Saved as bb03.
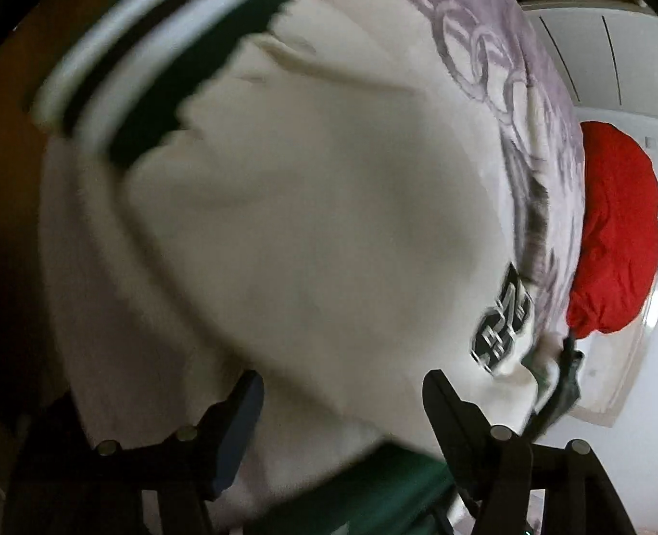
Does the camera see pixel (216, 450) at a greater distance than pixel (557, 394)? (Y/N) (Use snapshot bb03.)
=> N.
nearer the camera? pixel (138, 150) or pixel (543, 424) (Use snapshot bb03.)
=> Pixel (138, 150).
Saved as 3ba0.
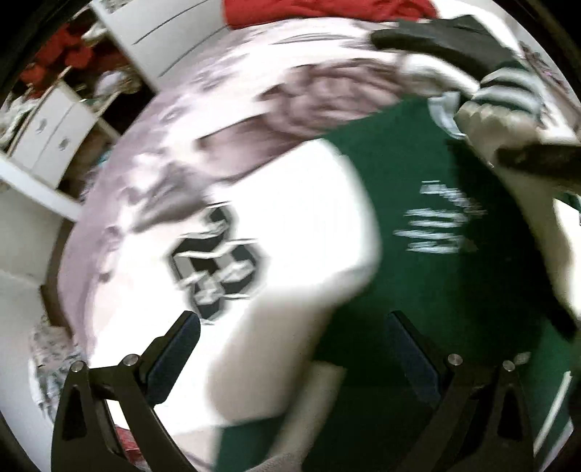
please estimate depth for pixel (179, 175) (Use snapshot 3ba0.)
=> 28.5 cm.
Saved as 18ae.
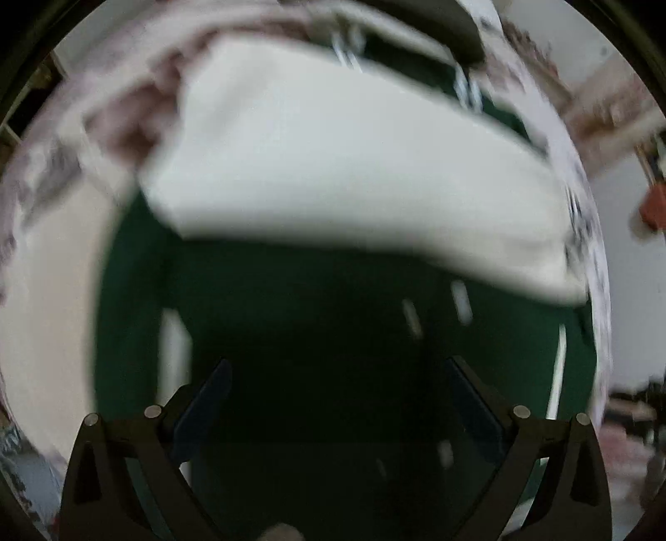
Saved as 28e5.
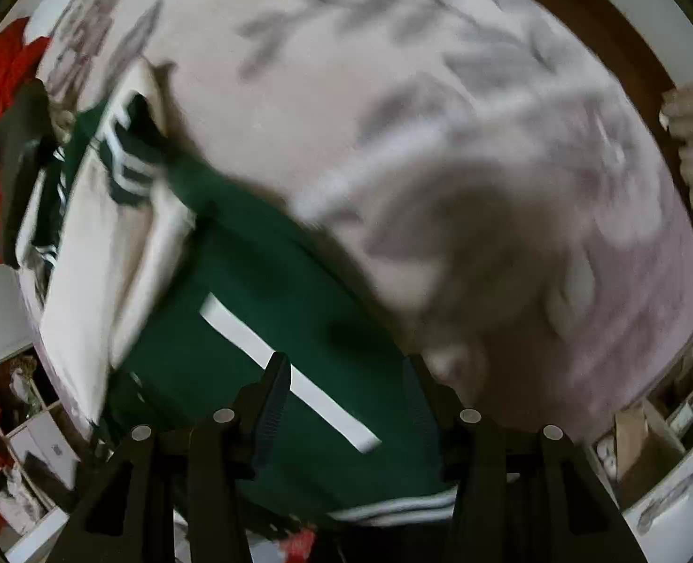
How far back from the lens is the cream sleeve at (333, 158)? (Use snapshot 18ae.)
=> 16.2 cm.
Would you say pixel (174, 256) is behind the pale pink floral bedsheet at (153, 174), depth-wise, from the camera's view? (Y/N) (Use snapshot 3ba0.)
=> N.
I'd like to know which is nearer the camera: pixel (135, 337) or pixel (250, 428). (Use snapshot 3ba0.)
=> Pixel (250, 428).
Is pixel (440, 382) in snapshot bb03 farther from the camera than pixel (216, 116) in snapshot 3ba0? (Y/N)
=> N.
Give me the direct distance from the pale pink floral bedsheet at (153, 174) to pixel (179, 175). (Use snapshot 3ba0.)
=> 7.3 cm.
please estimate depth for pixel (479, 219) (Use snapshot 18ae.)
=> 18.2 cm.
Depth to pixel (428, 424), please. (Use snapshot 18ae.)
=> 14.6 cm.
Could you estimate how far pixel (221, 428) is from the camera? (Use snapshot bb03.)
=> 7.5 cm.
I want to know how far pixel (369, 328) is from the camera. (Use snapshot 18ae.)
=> 15.5 cm.
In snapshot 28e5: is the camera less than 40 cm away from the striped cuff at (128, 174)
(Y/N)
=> Y.
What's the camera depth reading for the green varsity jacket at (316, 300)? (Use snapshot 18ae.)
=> 15.3 cm.
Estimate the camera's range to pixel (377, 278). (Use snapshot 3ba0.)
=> 17.3 cm.
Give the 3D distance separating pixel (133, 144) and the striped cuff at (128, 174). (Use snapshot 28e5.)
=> 2.7 cm.
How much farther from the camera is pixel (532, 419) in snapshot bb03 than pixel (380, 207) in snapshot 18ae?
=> 37.5 cm.
